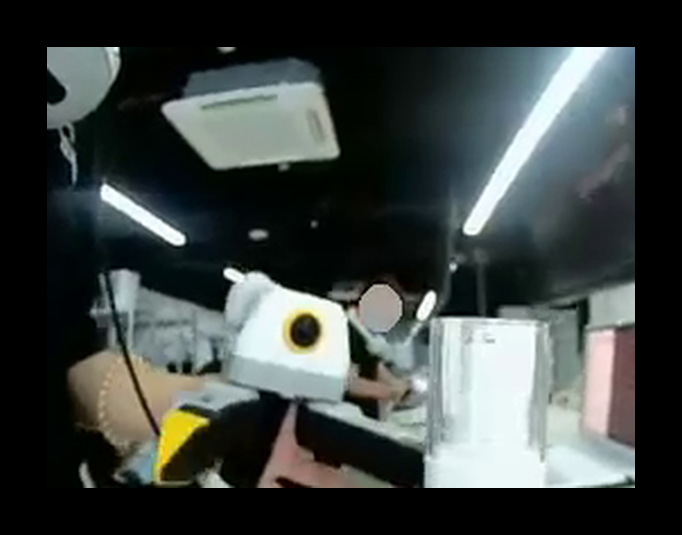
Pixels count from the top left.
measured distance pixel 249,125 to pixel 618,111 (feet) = 9
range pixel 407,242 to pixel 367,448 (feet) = 18
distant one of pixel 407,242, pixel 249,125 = pixel 407,242
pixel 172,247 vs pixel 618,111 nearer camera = pixel 618,111
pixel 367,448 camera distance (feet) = 1
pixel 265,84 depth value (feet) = 9
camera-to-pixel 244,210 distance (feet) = 17
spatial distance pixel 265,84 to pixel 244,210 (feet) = 8
